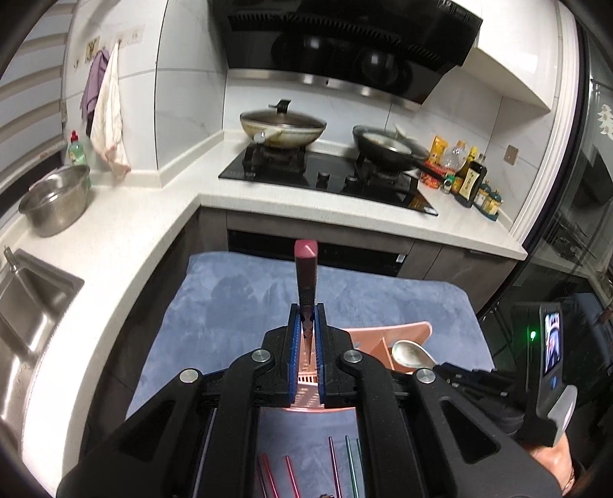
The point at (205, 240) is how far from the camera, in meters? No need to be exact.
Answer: Approx. 0.72 meters.
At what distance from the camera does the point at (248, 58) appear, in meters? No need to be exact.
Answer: Approx. 0.72 meters.
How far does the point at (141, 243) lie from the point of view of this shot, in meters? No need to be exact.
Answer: Approx. 0.41 meters.
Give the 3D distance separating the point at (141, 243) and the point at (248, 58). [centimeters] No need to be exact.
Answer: Approx. 85 centimeters.
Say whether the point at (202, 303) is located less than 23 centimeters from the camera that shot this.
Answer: No.
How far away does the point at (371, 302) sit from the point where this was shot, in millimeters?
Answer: Approx. 476 millimeters.
